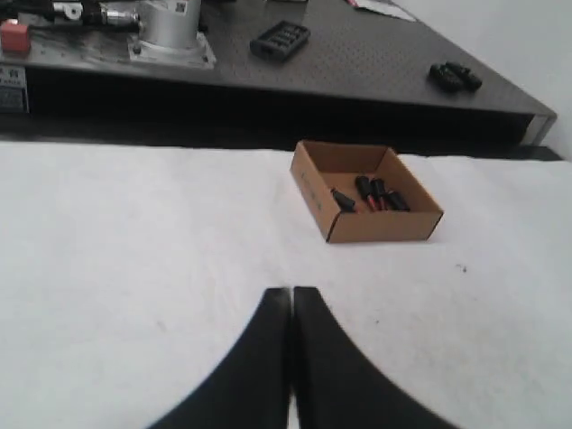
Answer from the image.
1. i need the depth for the spot at pixel <514, 314>
[a] 10.3 inches
[b] 20.0 inches
b
2. What's the distance from my viewpoint to the spot at pixel <303, 150>?
[a] 23.4 inches
[b] 12.2 inches
a
3. please estimate depth for the spot at pixel <253, 112>
[a] 13.2 inches
[b] 60.1 inches
[c] 128.2 inches
[d] 28.2 inches
d
4. The spot at pixel <166, 400> is how far from the camera?
[a] 13.4 inches
[b] 2.1 inches
[c] 3.9 inches
[d] 7.2 inches
a
5. Which one is farther, camera-wise: the spot at pixel <3, 226> or the spot at pixel <390, 116>?
[a] the spot at pixel <3, 226>
[b] the spot at pixel <390, 116>
b
6. depth from camera for the spot at pixel <76, 46>
[a] 25.6 inches
[b] 39.7 inches
a
